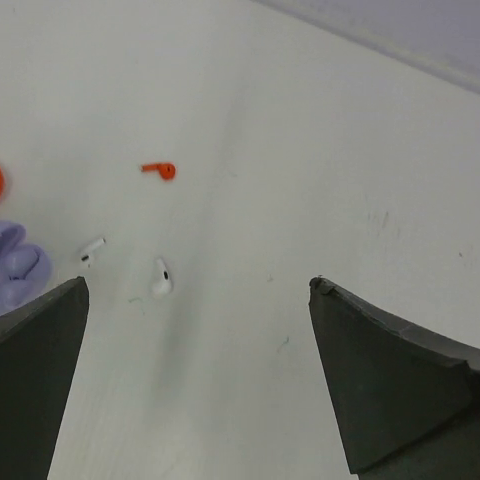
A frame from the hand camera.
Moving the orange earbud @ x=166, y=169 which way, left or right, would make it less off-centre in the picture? right
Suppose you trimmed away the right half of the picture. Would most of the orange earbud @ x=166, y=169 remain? yes
